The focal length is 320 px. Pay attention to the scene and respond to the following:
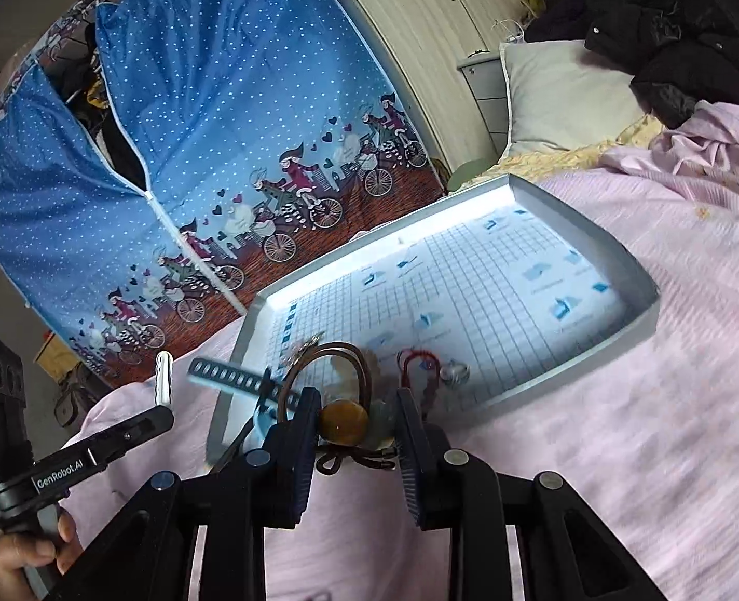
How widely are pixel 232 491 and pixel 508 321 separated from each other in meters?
0.212

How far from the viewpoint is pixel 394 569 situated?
12.7cm

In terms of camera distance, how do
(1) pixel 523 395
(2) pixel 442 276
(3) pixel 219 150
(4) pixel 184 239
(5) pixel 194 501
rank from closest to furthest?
(5) pixel 194 501
(1) pixel 523 395
(2) pixel 442 276
(3) pixel 219 150
(4) pixel 184 239

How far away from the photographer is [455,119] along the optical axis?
0.942 metres

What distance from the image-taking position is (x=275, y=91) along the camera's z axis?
69.9 cm

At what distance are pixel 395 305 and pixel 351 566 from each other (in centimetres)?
22.2

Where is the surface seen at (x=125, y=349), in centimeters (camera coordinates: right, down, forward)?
(-90.0, 17.1, 91.6)

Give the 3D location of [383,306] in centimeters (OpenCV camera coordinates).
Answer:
(1.4, 0.6, 30.6)

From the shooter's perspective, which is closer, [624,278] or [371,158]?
[624,278]

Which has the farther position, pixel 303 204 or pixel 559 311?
pixel 303 204

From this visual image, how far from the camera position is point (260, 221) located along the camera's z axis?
86.3cm

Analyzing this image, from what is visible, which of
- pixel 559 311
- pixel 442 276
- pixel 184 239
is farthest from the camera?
pixel 184 239

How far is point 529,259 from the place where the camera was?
0.836 ft

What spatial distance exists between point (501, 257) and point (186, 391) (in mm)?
411

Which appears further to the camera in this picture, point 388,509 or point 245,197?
point 245,197

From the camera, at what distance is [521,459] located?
149mm

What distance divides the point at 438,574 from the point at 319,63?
100.4 cm

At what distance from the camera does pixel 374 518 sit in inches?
6.30

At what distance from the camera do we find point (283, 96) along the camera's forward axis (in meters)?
0.714

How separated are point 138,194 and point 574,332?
1027 mm

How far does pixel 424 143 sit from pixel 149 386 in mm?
1027

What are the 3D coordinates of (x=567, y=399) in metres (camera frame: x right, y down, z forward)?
(0.118, 0.056, 0.155)

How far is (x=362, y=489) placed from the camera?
179mm
